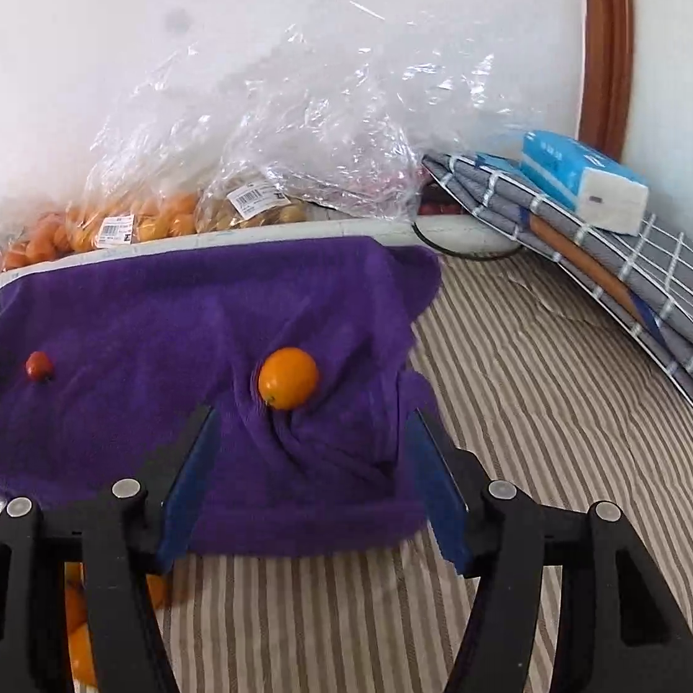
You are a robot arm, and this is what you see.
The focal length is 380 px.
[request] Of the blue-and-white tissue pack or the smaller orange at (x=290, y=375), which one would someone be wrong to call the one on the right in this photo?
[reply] the smaller orange
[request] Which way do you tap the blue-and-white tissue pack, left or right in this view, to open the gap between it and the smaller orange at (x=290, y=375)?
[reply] right
